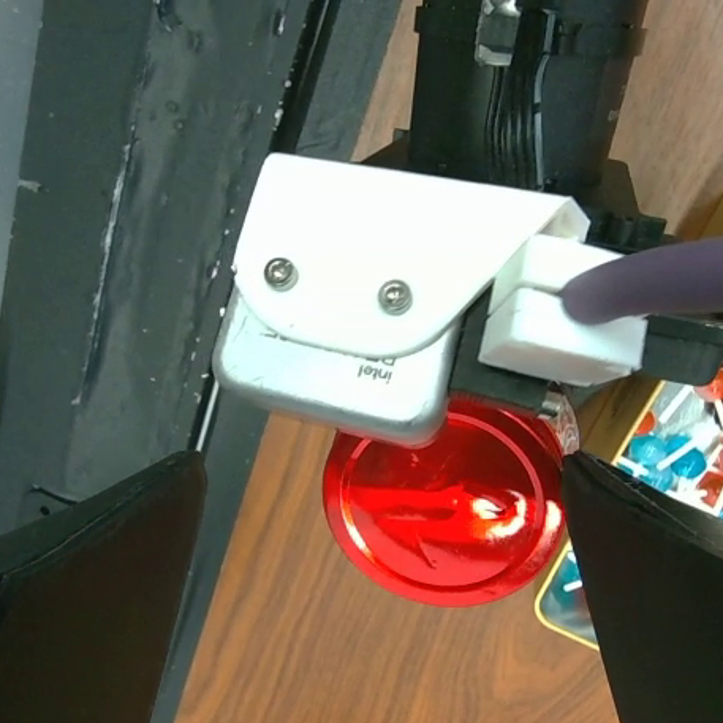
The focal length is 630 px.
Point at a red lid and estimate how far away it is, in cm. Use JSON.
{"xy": [451, 522], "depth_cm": 15.6}
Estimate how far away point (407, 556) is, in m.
0.16
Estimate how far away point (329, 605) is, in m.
0.34
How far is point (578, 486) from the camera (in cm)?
13.5
